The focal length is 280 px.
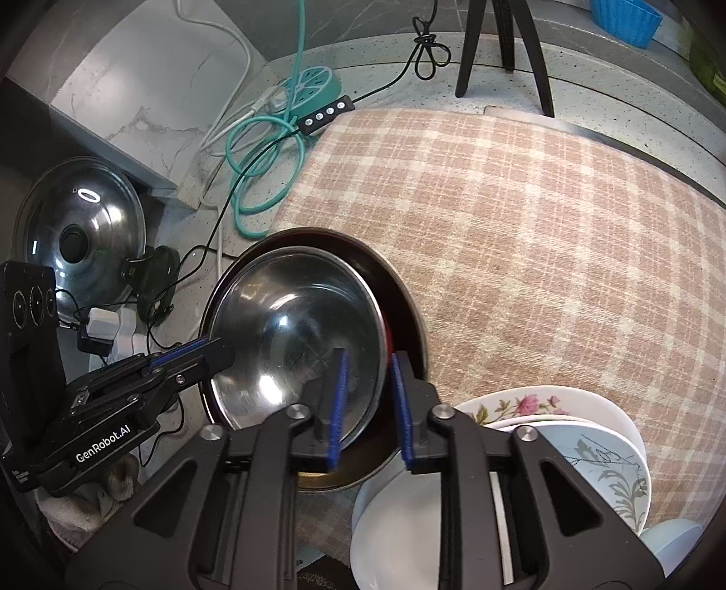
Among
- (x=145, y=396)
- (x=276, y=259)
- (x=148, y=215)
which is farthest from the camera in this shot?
(x=148, y=215)

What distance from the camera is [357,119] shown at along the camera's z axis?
0.26 metres

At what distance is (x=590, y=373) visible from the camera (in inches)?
5.21

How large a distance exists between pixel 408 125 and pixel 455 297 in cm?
16.9

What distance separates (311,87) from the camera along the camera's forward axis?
31.6 centimetres

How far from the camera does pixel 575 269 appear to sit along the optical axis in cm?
15.1

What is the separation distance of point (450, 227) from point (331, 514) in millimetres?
245

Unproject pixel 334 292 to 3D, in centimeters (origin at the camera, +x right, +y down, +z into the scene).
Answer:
(-1.6, 0.2, 15.0)

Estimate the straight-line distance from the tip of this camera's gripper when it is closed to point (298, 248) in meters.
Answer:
0.07

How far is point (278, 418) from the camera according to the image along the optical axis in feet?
0.24

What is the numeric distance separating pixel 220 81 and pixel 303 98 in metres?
0.18

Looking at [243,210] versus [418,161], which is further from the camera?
[243,210]

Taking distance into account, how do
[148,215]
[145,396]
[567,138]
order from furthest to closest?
[148,215] > [567,138] > [145,396]

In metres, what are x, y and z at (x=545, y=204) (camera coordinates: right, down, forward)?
(0.133, -0.061, 0.170)

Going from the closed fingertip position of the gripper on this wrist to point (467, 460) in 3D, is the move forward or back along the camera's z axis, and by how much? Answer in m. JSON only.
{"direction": "back", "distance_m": 0.072}

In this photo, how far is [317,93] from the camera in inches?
12.08

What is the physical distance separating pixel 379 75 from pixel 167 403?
43.7 cm

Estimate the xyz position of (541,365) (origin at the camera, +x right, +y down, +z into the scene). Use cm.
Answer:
(11.2, 4.9, 14.8)

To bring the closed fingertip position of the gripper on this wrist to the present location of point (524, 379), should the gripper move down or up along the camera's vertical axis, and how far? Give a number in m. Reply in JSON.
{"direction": "down", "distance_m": 0.022}

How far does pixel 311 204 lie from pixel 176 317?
26.5cm

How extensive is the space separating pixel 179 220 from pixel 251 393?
39.5cm

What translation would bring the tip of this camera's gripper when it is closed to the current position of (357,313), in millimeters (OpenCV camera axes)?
(-5, -23, 14)

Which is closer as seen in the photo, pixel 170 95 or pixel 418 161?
pixel 418 161

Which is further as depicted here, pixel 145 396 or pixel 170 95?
pixel 170 95

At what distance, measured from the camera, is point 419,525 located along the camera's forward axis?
0.12 m

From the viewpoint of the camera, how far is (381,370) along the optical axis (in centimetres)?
11.8

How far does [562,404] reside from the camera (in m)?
0.12
